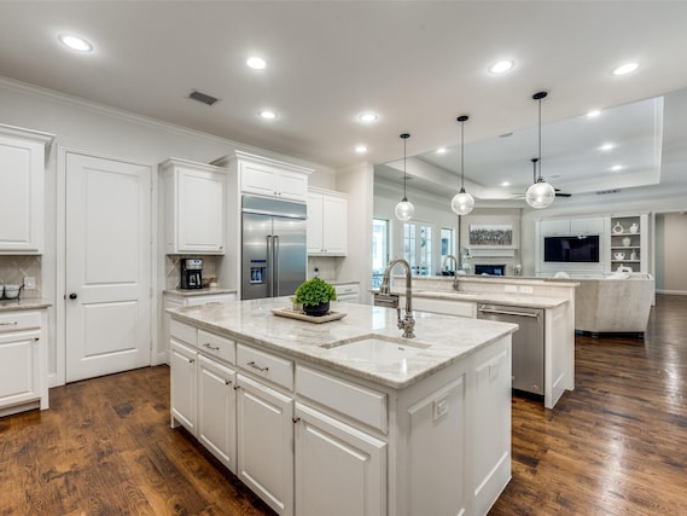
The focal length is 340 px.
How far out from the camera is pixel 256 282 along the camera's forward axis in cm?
429

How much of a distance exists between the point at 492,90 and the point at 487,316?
6.95 ft

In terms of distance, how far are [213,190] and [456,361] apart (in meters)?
3.66

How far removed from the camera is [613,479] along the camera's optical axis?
1997 millimetres

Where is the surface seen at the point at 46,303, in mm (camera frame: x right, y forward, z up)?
(-2427, 2788, -375)

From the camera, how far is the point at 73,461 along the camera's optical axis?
2129mm

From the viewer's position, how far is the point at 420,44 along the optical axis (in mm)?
2558

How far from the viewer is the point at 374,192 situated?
281 inches

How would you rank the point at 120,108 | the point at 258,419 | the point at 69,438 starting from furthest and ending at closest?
the point at 120,108, the point at 69,438, the point at 258,419

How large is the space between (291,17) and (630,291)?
6.01 m

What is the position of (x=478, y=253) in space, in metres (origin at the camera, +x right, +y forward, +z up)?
(3.89, 9.97, 0.14)

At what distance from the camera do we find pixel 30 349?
8.96ft

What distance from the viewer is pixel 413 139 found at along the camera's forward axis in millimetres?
4611

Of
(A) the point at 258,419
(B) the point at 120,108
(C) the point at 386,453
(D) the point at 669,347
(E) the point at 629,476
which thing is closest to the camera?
(C) the point at 386,453

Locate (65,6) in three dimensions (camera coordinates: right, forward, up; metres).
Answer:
(-1.76, 2.16, 1.59)

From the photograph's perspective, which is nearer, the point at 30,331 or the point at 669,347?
the point at 30,331

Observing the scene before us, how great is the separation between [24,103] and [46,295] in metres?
1.81

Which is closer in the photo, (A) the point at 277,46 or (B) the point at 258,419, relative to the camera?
(B) the point at 258,419

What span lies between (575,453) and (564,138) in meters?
4.71

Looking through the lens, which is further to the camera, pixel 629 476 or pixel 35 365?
pixel 35 365

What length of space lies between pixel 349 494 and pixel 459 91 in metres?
3.34

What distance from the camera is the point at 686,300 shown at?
927 cm

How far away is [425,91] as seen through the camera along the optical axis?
3.28 metres
